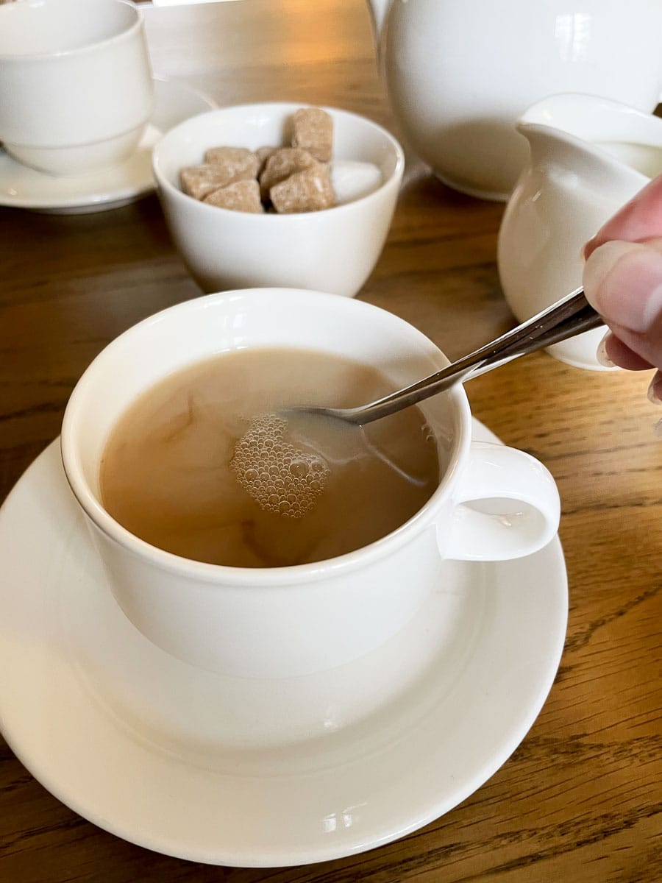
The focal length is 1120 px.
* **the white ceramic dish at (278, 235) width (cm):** 7.6
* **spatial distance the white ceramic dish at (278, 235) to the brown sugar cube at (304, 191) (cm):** 2.6
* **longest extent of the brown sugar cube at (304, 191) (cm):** 2.0
